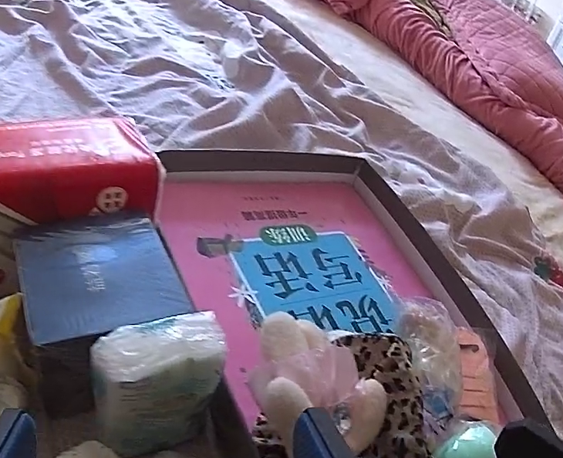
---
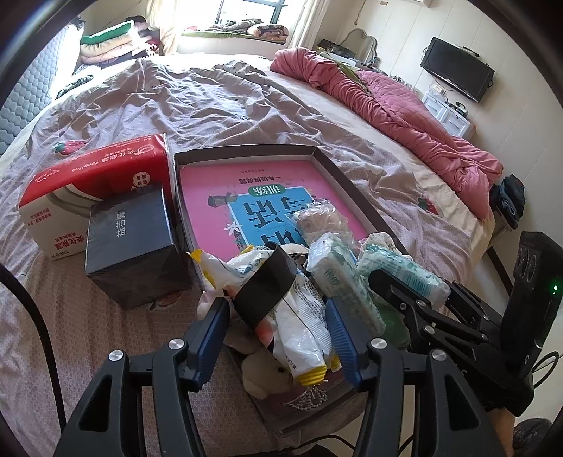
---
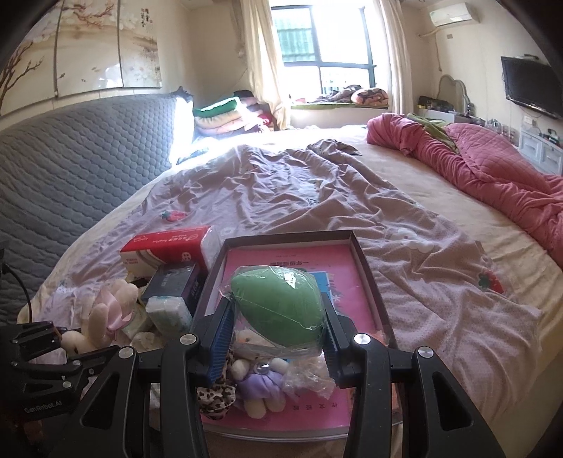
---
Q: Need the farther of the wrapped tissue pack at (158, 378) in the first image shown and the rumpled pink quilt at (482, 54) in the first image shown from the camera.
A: The rumpled pink quilt, it's more distant.
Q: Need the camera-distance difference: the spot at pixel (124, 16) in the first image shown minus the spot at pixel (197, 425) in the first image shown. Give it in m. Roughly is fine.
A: 0.41 m.
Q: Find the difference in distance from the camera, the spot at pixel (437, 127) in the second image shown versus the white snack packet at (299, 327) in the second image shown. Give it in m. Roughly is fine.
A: Close to 0.53 m.
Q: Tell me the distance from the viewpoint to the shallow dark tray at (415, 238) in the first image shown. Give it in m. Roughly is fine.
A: Approximately 0.40 m.
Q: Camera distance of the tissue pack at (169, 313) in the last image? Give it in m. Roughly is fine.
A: Roughly 0.22 m.
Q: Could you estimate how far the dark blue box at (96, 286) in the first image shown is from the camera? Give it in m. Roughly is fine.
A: Somewhere near 0.20 m.
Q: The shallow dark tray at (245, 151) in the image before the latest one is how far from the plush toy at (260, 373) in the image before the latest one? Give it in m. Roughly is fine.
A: Around 0.27 m, point to point.
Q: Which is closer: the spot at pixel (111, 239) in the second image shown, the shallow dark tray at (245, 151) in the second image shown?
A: The spot at pixel (111, 239) in the second image shown is nearer the lens.
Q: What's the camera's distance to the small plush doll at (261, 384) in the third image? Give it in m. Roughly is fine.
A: I'd estimate 0.17 m.
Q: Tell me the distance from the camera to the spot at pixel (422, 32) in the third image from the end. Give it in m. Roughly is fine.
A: The spot at pixel (422, 32) in the third image from the end sits about 0.93 m away.
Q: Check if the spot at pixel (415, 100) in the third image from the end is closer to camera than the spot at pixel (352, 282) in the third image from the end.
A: Nope.
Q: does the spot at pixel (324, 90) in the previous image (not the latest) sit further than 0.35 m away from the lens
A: Yep.
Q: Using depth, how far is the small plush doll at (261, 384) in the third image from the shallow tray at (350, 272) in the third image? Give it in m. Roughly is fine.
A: They're about 0.21 m apart.
